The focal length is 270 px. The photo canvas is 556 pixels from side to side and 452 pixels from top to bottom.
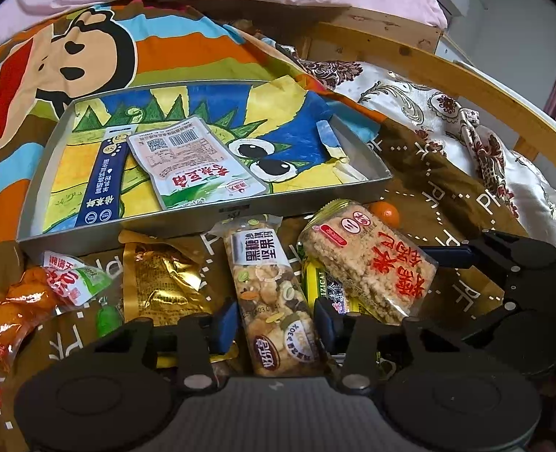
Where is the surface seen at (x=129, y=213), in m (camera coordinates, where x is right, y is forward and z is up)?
(-0.130, 0.212, 0.012)

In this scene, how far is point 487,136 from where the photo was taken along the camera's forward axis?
27.9 cm

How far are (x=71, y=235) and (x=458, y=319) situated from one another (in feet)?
0.997

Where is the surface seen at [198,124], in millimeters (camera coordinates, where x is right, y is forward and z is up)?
(-96, 301, 123)

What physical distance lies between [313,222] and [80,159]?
267 millimetres

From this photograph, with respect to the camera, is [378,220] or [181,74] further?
[181,74]

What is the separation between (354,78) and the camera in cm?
45.2

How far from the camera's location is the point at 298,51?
670 mm

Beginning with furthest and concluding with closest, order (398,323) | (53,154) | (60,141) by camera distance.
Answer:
(60,141), (53,154), (398,323)

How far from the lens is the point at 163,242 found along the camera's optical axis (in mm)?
177

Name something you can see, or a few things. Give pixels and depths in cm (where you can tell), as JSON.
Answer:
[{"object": "metal tray", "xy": [202, 219], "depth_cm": 19.9}, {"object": "yellow packet", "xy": [322, 280], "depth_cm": 18.1}, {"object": "white pouch", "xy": [199, 160], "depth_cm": 26.0}, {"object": "clear-wrapped nut bar", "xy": [268, 291]}, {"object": "puffed-rice cake", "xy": [370, 262], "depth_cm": 17.7}, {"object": "blue stick pack", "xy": [106, 182], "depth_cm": 21.6}]

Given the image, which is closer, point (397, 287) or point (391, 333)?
point (391, 333)

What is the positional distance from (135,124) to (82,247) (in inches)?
8.07

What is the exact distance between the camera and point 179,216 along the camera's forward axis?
0.187 metres

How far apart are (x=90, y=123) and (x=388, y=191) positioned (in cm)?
39.9

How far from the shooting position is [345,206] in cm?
21.7

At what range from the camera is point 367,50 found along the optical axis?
0.503 m

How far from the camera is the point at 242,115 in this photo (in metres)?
0.357
